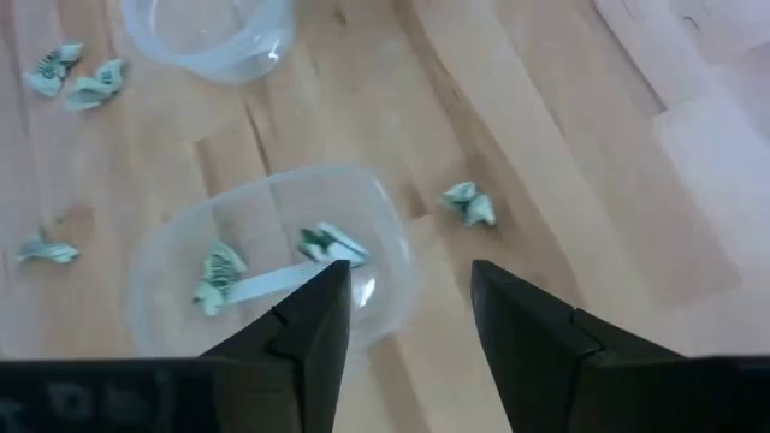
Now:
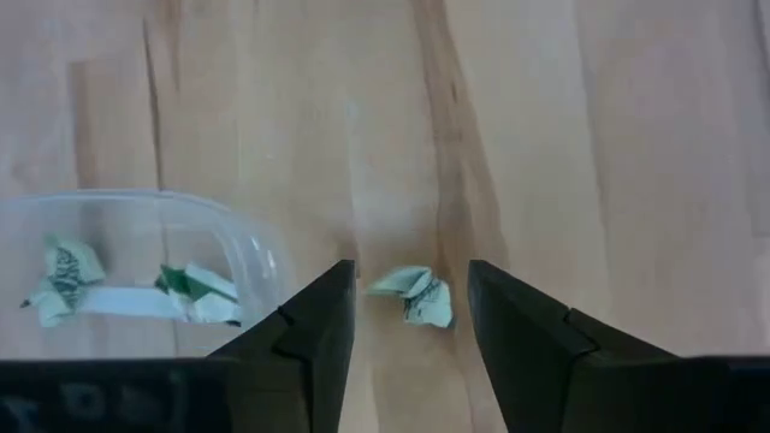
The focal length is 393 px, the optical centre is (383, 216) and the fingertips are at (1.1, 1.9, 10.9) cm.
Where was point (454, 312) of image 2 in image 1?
[495, 214]
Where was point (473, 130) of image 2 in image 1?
[472, 110]
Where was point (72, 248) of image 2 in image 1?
[221, 251]
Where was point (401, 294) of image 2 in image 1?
[459, 202]
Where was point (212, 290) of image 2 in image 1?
[336, 239]
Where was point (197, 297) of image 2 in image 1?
[328, 245]
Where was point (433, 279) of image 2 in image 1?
[477, 191]
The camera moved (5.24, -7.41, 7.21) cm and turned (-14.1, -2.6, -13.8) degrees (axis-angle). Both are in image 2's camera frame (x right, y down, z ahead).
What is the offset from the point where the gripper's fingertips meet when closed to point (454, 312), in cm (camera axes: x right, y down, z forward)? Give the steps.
In image 1: (495, 214)
Lens distortion: small
With the camera's turn undone = (495, 214) rotated by (14.1, 2.6, 13.8) degrees = (526, 146)
Disparity in y = 146 − 312 = -166 px
Pixels from centre = 146 − 216 = -70 px
Depth = (focal length × move down − pixels from centre × move ahead) / disparity = (393 × (-7.41) − (-70) × 7.21) / (-166) = (-2912.13 − (-504.7)) / (-166) = -2407.43 / (-166) = 14.5 cm
Right of the camera = (x − centre x) × depth / focal length = (454 − 383) × 14.5 / 393 = 2.6 cm
Down from the camera = (y − centre y) × depth / focal length = (312 − 216) × 14.5 / 393 = 3.5 cm
From the fingertips = (right, down, depth) − fingertips = (2.6, 3.5, 14.5) − (1.1, 1.9, 10.9) = (1.5, 1.6, 3.6) cm
Would closing now pinch that exact spot? no
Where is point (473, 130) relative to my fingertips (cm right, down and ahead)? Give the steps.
In image 1: (472, 110)
Lens distortion: small
With the camera's turn undone = (472, 110) rotated by (14.1, 2.6, 13.8) degrees = (538, 26)
Disparity in y = 26 − 130 = -104 px
Pixels from centre = 26 − 216 = -190 px
Depth = (focal length × move down − pixels from centre × move ahead) / disparity = (393 × (-7.41) − (-190) × 7.21) / (-104) = (-2912.13 − (-1369.9)) / (-104) = -1542.23 / (-104) = 14.8 cm
Right of the camera = (x − centre x) × depth / focal length = (473 − 383) × 14.8 / 393 = 3.4 cm
Down from the camera = (y − centre y) × depth / focal length = (130 − 216) × 14.8 / 393 = -3.2 cm
From the fingertips = (right, down, depth) − fingertips = (3.4, -3.2, 14.8) − (1.1, 1.9, 10.9) = (2.3, -5.1, 3.9) cm
Would closing now pinch that exact spot? no
